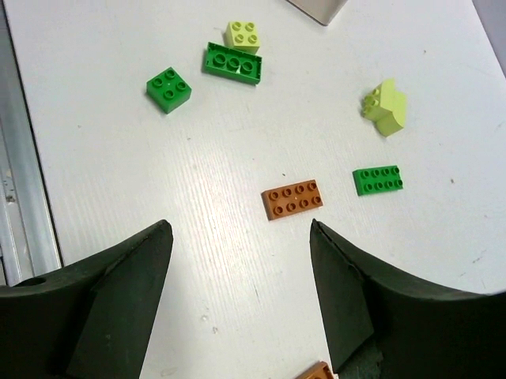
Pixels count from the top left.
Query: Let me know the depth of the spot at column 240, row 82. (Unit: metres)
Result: 0.357 m
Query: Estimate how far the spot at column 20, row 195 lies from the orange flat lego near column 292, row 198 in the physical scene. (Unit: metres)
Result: 0.254 m
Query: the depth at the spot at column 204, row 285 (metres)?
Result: 0.295 m
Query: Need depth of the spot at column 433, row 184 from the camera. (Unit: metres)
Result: 0.419 m
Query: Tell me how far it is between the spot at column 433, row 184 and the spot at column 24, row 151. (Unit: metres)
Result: 0.474 m
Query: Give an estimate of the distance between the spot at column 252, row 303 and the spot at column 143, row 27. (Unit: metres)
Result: 0.314 m
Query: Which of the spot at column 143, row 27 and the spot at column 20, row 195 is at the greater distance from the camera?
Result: the spot at column 143, row 27
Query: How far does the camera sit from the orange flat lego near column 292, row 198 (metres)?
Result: 0.337 m
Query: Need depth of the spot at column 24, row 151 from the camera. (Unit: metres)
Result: 0.273 m
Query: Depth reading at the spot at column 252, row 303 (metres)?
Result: 0.306 m
